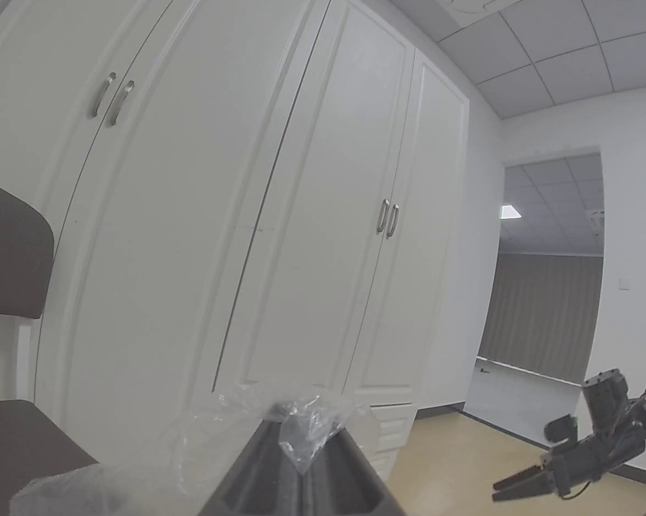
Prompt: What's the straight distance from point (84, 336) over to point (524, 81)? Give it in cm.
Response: 327.5

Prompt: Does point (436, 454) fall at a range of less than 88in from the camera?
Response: Yes.

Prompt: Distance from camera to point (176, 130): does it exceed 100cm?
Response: No.

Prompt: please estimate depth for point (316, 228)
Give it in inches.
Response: 29.3

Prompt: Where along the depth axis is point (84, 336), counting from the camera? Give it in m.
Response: 0.452

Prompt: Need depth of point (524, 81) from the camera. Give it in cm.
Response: 200.4

